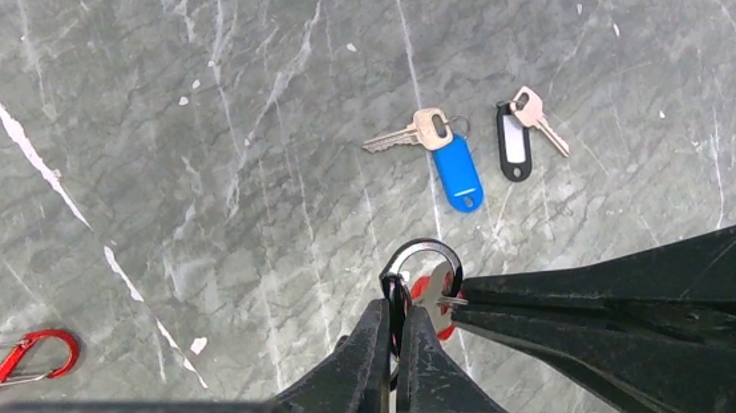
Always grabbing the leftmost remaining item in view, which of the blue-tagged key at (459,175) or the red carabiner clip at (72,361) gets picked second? The blue-tagged key
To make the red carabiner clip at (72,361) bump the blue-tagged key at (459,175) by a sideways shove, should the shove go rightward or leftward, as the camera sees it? Rightward
